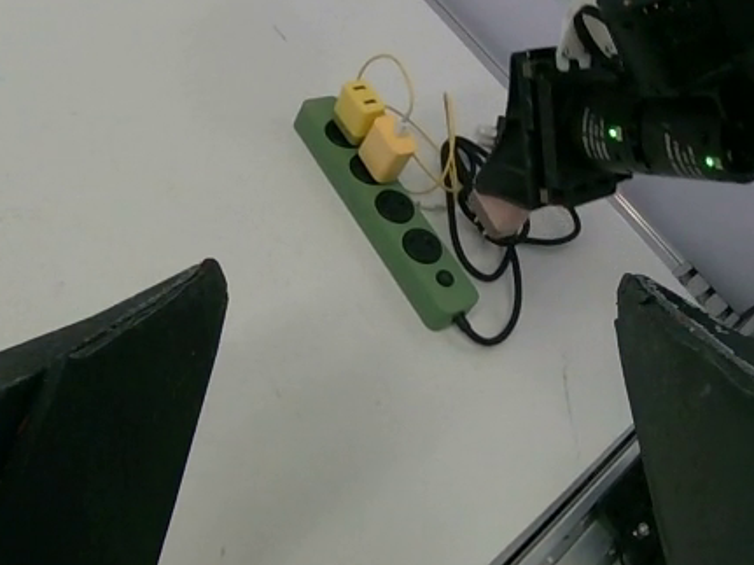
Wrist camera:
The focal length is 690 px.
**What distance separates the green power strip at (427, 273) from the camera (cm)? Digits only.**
57.7

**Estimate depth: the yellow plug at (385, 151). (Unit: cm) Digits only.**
59.3

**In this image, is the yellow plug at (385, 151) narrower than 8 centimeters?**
Yes

